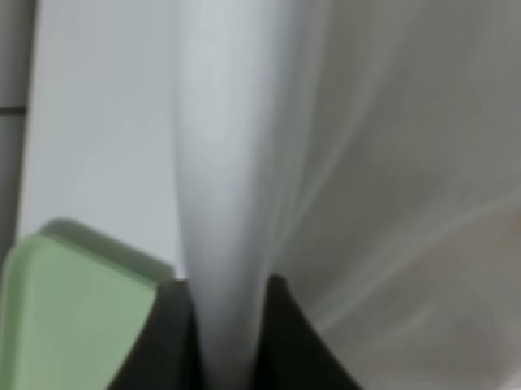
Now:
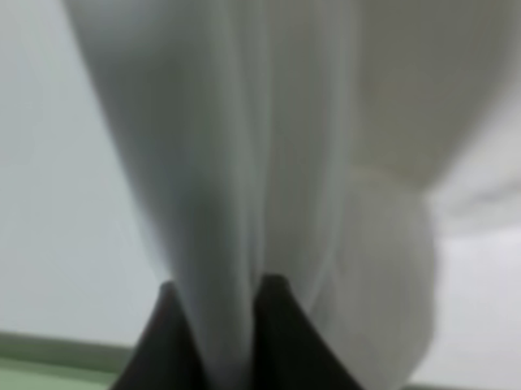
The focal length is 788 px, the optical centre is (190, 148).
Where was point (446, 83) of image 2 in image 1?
out of view
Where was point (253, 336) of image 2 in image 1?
on the gripper
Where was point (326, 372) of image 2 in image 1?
on the gripper
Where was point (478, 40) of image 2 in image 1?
out of view
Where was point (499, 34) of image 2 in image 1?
out of view
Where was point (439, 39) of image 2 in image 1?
out of view
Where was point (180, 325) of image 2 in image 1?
on the gripper
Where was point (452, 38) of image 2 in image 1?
out of view
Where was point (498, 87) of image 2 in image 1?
out of view
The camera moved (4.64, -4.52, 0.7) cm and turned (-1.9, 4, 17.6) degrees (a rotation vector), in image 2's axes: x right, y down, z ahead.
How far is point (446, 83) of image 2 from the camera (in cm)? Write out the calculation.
Same point in image 1: out of view, so can't triangulate
Depth by eye ~ 23.9 cm
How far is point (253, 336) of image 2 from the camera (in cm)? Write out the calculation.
Same point in image 1: it moves with the camera, so can't triangulate
Depth by eye ~ 10.8 cm
